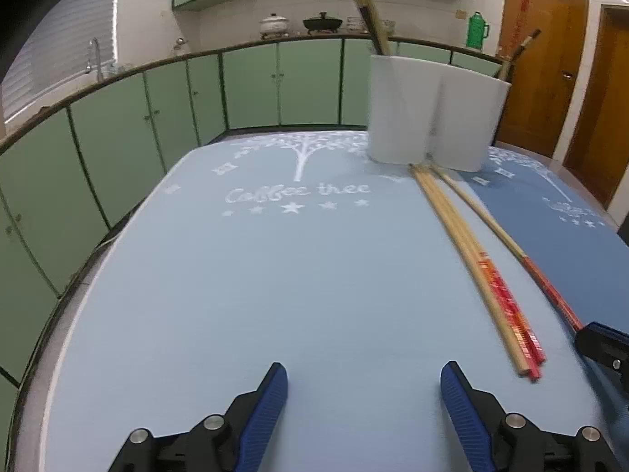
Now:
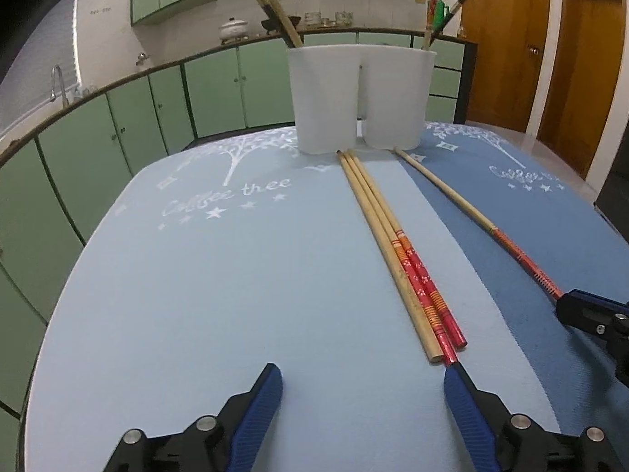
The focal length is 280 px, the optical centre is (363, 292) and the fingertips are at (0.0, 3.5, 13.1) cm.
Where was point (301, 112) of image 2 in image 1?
[377, 120]
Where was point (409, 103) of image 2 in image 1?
[480, 128]
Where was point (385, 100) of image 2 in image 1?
[458, 121]
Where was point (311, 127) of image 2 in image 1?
[386, 136]
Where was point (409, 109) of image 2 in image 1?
[479, 133]
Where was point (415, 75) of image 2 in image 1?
[490, 102]
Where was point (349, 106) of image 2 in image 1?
[424, 121]
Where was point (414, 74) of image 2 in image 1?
[489, 101]
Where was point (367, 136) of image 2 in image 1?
[434, 152]
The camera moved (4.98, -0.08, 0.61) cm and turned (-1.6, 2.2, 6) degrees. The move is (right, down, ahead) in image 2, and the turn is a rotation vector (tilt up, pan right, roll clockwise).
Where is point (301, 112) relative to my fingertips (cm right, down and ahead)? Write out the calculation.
In image 1: (377, 120)
Lens distortion: too large to triangulate
Depth by eye ≈ 23.6 cm
Right of the camera ≈ -6.3 cm
Down from the camera ≈ -18.1 cm
From the fingertips = (right, down, depth) - fingertips = (-6.3, -18.1, 23.6) - (0.0, 3.5, 13.1) = (-6.3, -21.6, 10.5) cm
Is that point where the fingertips would close? no
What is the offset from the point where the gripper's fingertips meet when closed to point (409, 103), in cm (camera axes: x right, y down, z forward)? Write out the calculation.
In image 1: (480, 128)
Lens distortion: too large to triangulate
Depth by eye ≈ 24.0 cm
Right of the camera ≈ 4.8 cm
Down from the camera ≈ -19.6 cm
From the fingertips = (right, down, depth) - fingertips = (4.8, -19.6, 24.0) - (0.0, 3.5, 13.1) = (4.8, -23.1, 10.9) cm
Is that point where the fingertips would close? no
